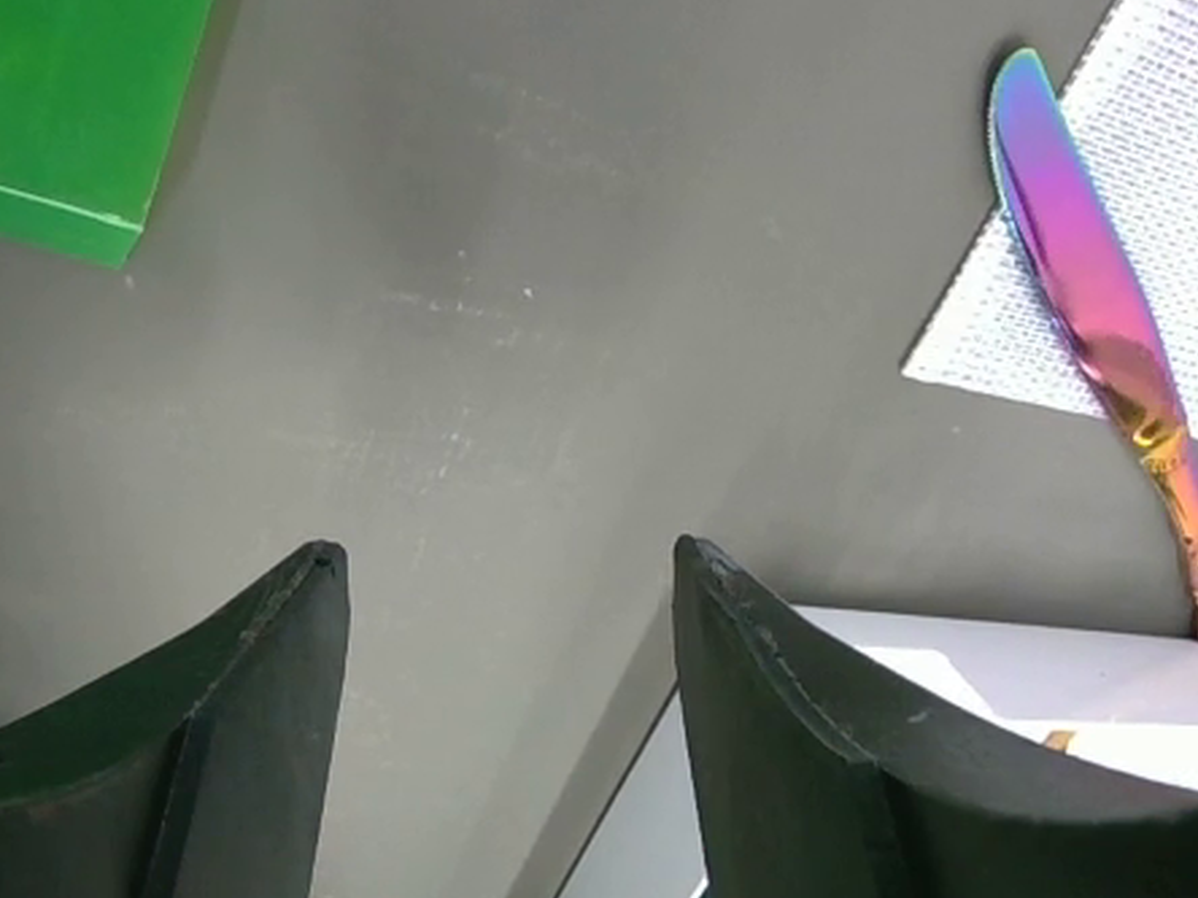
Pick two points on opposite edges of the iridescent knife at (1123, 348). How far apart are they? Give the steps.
True size: about 1.9 cm
Endpoints: (1081, 368), (1157, 334)
Size in pixels = sqrt((1157 - 1081)^2 + (368 - 334)^2) = 83 px
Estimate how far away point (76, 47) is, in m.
0.136
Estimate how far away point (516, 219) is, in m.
0.175
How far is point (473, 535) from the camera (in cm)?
20.9
